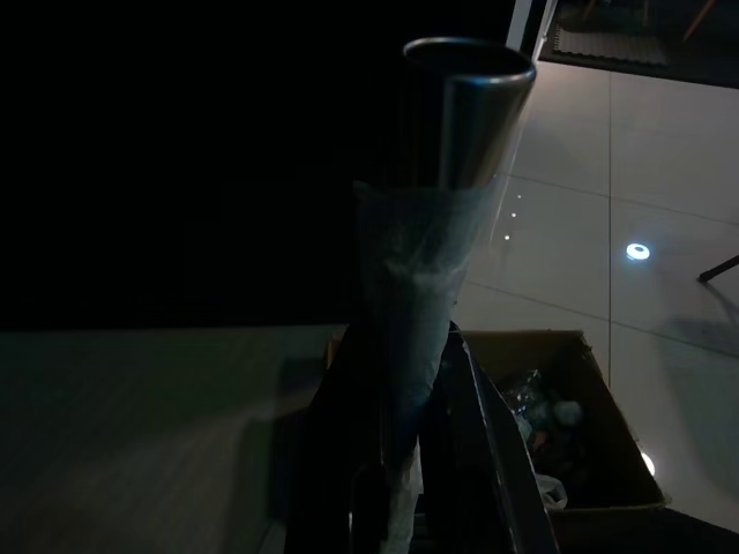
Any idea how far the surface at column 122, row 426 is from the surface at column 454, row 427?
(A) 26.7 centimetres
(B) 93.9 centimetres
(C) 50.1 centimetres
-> (B) 93.9 centimetres
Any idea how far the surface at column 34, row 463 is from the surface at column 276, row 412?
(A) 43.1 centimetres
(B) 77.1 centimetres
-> (A) 43.1 centimetres
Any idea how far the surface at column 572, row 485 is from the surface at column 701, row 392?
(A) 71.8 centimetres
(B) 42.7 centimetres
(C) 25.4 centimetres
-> (B) 42.7 centimetres
